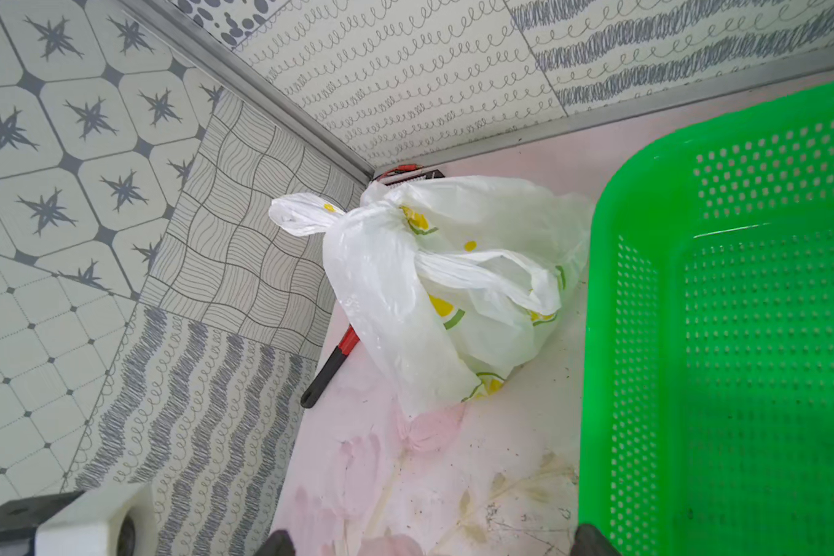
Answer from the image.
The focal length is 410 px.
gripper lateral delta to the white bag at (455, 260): 0.7 inches to the right.
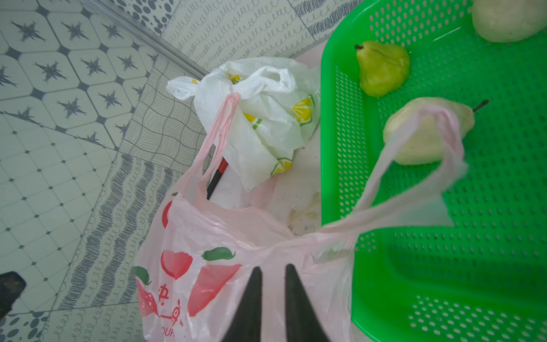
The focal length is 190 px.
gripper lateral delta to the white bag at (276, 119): 0.3 inches to the right.
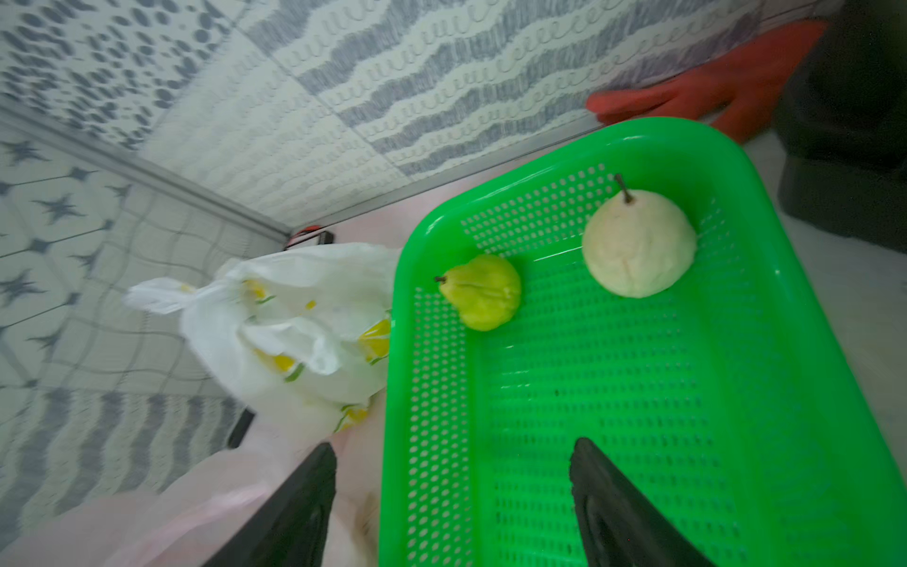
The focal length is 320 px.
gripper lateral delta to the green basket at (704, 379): 7.1 inches to the right.
